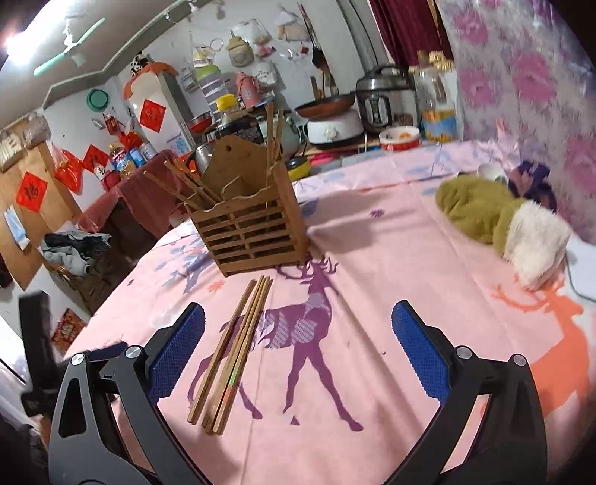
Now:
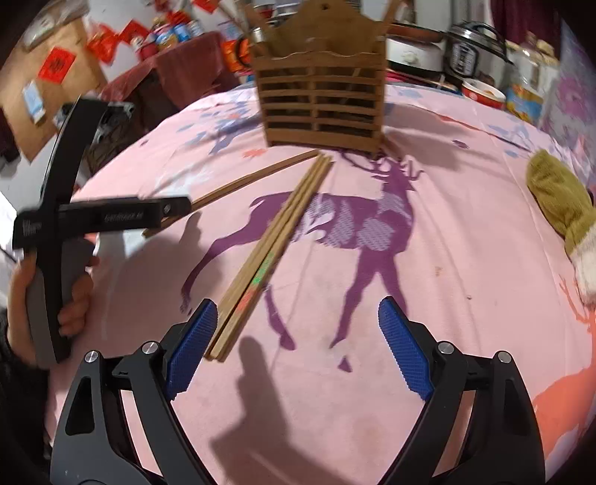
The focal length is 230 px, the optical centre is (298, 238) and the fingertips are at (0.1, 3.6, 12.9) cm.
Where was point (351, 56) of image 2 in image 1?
[255, 195]
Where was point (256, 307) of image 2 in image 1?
[235, 399]
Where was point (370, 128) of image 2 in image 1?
[291, 244]
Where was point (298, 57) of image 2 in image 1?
[220, 207]
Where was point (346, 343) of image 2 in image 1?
[293, 408]
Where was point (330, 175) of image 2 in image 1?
[270, 292]
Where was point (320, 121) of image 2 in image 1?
[253, 250]
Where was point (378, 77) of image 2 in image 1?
[279, 204]
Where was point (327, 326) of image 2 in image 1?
[279, 400]
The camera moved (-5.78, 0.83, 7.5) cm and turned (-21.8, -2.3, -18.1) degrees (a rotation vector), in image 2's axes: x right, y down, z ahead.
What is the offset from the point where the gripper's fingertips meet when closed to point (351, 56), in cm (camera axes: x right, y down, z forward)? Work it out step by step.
Same point in image 1: (255, 195)
Lens distortion: too large to triangulate
Depth: about 16.0 cm
Right of the camera: about 4.9 cm
Down from the camera: about -17.0 cm
Offset = (right, down, depth) - fingertips = (4.9, -17.0, 16.0) - (0.1, 3.6, 12.9) = (4.8, -20.6, 3.1) cm
Between the fingers? no
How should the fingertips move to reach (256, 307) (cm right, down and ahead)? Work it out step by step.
Same point in image 1: (235, 399)
Lens distortion: too large to triangulate
Depth: about 13.9 cm
Right of the camera: about -2.6 cm
Down from the camera: about 4.4 cm
Offset = (right, down, depth) - fingertips = (-2.6, 4.4, 13.9) - (0.1, 3.6, 12.9) = (-2.7, 0.8, 1.0) cm
Between the fingers? maybe
